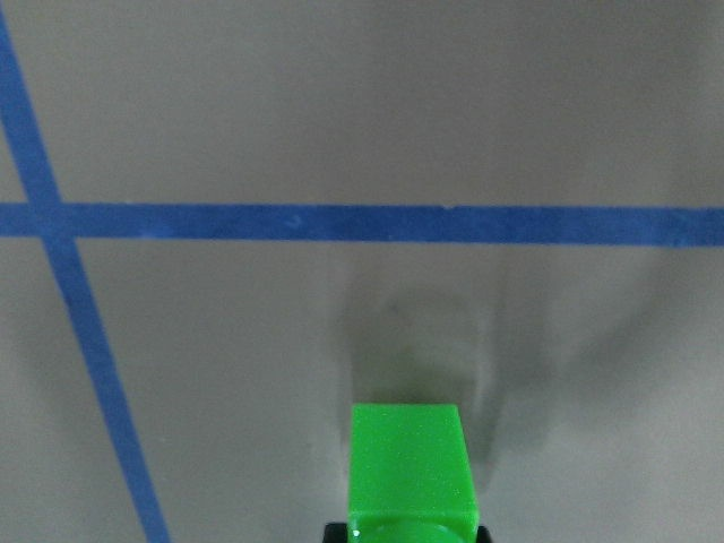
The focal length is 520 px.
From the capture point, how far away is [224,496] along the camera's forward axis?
0.621 ft

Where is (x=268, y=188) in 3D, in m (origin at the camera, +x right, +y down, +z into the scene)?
(-0.024, -0.021, 0.133)

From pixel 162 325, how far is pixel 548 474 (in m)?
0.130

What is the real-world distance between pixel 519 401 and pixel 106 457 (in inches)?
5.66

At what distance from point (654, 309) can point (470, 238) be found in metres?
0.053

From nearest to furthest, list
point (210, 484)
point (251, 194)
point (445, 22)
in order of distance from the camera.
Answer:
point (445, 22), point (251, 194), point (210, 484)

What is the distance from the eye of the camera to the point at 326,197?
0.133 meters

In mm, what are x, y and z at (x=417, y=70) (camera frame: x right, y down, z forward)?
(12, -45, 117)

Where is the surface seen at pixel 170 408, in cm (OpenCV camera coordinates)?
(-6.4, 4.6, 17.2)

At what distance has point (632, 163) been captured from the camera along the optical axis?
0.400 ft

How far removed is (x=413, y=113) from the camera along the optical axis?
0.398 feet

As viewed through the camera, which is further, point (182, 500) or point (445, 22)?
point (182, 500)

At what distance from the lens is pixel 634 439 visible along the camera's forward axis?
0.159 metres

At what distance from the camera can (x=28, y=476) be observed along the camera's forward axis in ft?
0.641

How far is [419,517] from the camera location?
0.121 metres

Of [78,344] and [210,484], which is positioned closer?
[78,344]

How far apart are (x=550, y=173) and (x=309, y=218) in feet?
0.198

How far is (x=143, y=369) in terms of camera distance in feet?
0.542

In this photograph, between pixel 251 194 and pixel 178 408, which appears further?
pixel 178 408

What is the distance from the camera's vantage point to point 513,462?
168 mm

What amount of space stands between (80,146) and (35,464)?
0.128m

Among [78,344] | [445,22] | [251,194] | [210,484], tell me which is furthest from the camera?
[210,484]

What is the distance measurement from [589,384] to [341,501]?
9.4cm
